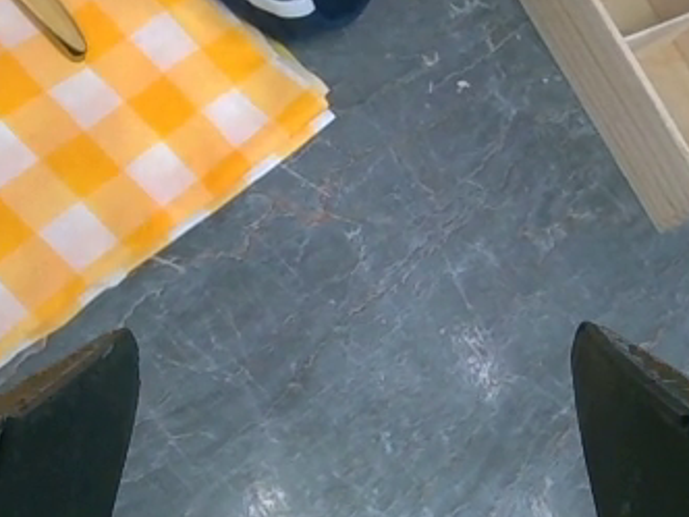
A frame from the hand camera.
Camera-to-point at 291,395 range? 38.7 cm.
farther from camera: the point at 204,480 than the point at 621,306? No.
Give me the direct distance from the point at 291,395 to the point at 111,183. 13.0 cm.
